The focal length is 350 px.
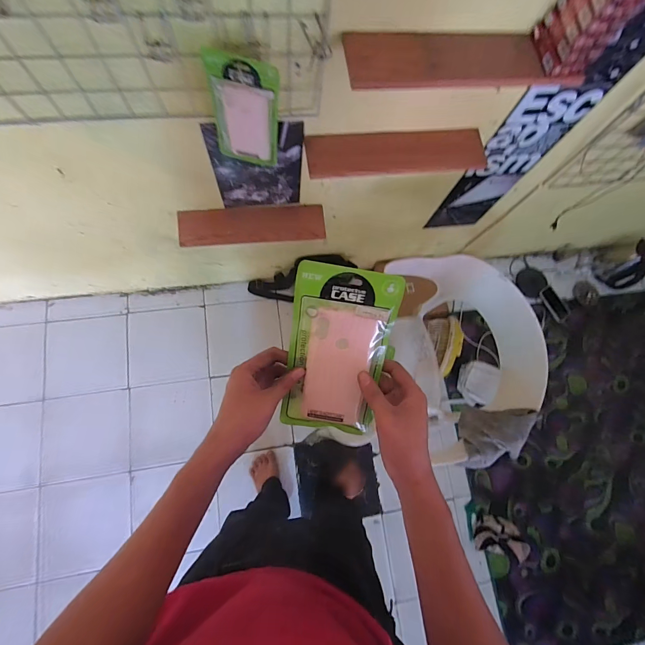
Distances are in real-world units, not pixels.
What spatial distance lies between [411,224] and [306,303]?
96.1cm

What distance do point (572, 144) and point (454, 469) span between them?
1.12m

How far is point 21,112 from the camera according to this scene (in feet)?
1.95

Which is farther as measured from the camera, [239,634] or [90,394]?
[90,394]

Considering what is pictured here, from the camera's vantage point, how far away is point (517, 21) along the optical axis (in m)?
0.55

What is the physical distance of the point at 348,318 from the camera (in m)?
0.37

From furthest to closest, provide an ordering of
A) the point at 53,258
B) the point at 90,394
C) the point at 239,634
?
the point at 90,394, the point at 53,258, the point at 239,634

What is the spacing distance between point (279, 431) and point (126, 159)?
3.256 feet

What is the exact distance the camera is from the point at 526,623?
1.27 m

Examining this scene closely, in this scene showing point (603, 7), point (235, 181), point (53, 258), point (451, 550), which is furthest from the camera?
point (53, 258)

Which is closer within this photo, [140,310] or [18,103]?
[18,103]

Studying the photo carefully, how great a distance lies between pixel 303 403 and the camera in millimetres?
426

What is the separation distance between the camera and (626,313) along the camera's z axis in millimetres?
1578

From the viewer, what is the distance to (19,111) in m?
0.59

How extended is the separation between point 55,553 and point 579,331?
2255 mm

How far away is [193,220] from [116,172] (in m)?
0.20

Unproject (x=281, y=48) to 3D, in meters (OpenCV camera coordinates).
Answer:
(-0.064, -0.428, 0.540)

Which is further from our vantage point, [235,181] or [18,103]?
[235,181]

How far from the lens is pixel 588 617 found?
1319 mm

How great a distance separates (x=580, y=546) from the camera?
4.461ft

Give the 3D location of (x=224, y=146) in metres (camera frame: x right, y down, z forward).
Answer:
(-0.186, -0.333, 0.654)

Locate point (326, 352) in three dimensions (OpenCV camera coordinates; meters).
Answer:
(0.005, 0.035, 0.397)

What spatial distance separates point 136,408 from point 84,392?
8.13 inches
